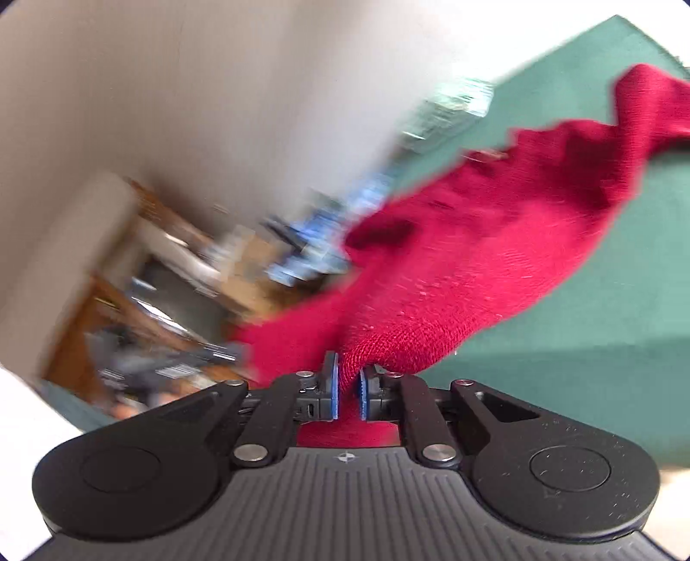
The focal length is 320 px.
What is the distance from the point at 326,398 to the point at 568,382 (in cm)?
27.1

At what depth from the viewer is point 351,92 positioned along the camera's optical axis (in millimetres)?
798

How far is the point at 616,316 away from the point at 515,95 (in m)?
0.595

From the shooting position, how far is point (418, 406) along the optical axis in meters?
0.076

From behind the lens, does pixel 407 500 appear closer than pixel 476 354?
Yes

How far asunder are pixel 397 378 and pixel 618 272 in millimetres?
308

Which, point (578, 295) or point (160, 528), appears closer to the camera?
point (160, 528)

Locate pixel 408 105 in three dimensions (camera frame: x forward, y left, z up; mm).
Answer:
(767, -181, 495)

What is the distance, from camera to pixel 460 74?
632 millimetres

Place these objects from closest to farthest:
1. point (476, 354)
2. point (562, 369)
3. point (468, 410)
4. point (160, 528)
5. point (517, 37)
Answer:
point (160, 528) < point (468, 410) < point (562, 369) < point (476, 354) < point (517, 37)

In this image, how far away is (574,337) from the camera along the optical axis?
0.852 feet

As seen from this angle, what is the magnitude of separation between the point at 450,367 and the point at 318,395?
0.322 meters

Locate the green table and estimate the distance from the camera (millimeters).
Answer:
(604,276), 257 millimeters

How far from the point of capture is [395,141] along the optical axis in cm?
88.3

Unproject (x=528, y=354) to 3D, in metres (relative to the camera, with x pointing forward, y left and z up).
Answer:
(0.298, -0.199, -0.071)

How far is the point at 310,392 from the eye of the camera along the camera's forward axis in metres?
0.095

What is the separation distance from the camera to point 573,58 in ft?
1.425

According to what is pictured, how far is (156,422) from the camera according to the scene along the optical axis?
0.203 feet
